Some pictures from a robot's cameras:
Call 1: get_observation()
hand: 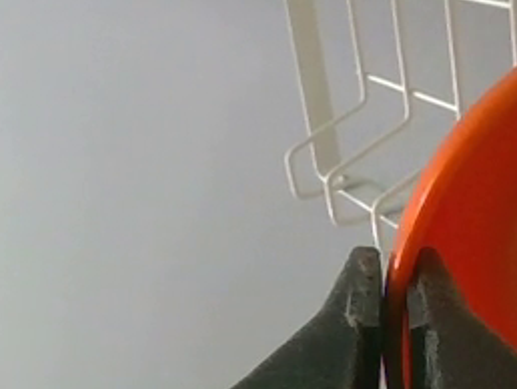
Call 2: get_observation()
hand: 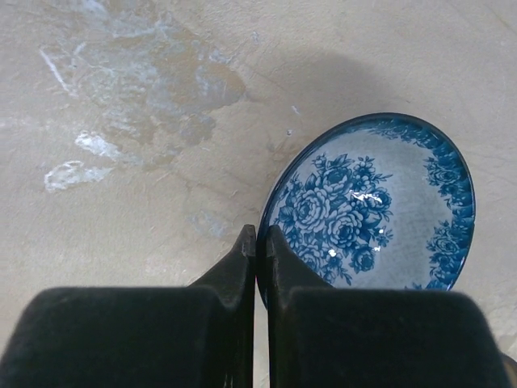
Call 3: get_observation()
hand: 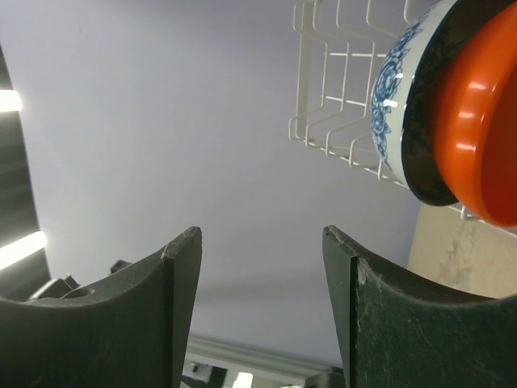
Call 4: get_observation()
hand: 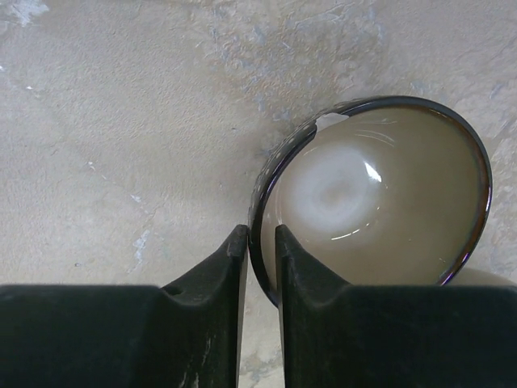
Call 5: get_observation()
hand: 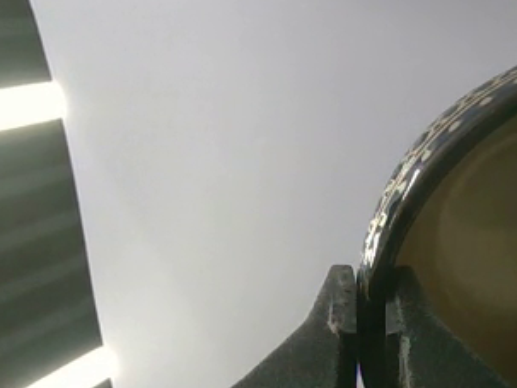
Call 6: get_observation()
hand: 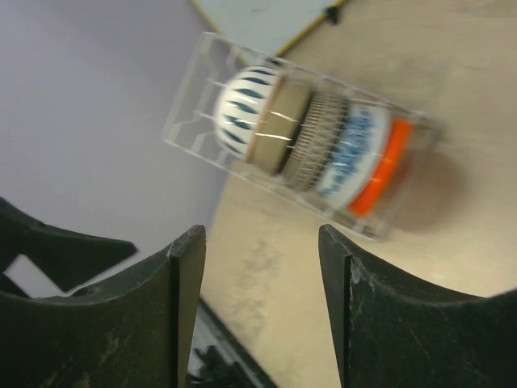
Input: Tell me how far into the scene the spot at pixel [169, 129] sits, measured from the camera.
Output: 0.633 meters
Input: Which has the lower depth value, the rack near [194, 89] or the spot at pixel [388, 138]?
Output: The spot at pixel [388, 138]
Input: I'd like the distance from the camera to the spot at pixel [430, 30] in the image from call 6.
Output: 0.396 meters
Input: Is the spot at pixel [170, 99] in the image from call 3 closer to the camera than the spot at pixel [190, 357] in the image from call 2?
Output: No
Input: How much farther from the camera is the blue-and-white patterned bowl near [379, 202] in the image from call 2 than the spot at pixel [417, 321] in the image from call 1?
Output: 0.076 meters
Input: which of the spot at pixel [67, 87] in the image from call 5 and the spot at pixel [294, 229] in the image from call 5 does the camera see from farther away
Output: The spot at pixel [67, 87] in the image from call 5
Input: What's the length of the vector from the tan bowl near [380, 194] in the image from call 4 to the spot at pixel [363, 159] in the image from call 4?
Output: 0.025 meters
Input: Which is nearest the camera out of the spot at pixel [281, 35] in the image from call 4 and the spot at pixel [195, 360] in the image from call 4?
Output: The spot at pixel [195, 360] in the image from call 4
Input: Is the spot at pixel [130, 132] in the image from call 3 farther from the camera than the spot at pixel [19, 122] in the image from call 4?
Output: Yes
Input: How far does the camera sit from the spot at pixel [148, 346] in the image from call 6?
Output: 0.077 meters
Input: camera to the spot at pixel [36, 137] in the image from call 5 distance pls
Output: 1.910 meters
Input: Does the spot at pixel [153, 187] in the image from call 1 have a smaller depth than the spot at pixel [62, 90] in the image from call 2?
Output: No
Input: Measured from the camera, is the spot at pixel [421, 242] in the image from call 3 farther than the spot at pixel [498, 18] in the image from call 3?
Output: Yes
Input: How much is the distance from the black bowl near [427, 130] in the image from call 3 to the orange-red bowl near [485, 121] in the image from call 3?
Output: 0.032 meters
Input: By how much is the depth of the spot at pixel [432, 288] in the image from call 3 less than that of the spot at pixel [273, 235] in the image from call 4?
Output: 0.085 meters
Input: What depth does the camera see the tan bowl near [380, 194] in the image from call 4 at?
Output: 0.183 meters
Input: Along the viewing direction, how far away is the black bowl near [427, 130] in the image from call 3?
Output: 0.152 meters
